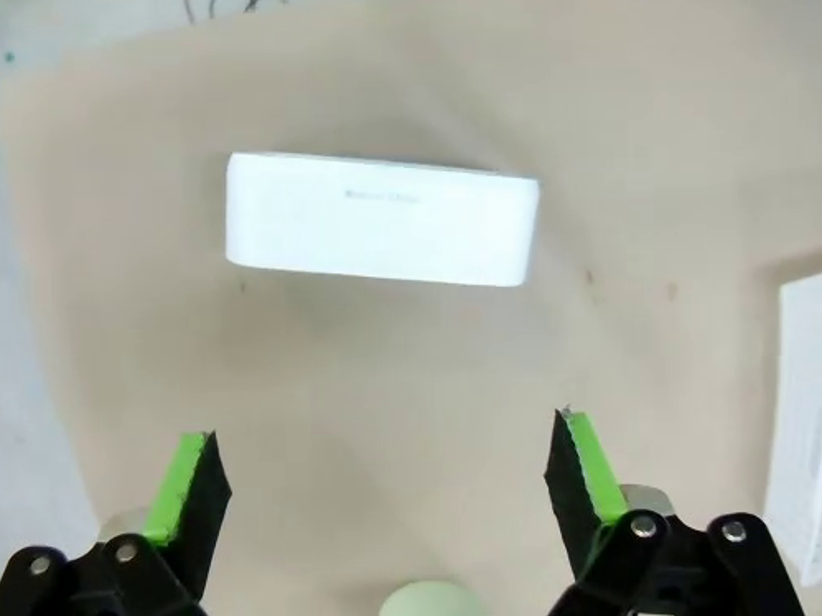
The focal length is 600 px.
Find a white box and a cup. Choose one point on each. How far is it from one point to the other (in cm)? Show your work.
White box: pixel (378, 219), depth ≈ 24.5 cm
Cup: pixel (429, 615), depth ≈ 32.0 cm
Offset in the image plane ≈ 23.8 cm
Depth offset = 32.0 - 24.5 = 7.5 cm
Total distance = √(offset in the image plane² + depth offset²) = √(23.8² + 7.5²) = 25.0 cm
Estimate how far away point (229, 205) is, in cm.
25.3
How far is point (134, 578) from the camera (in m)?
0.089
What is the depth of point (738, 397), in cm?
33.0
